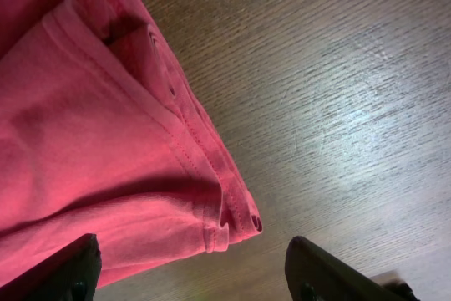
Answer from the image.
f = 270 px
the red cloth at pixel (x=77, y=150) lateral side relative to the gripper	Left
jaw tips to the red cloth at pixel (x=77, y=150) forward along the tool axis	2.7 inches
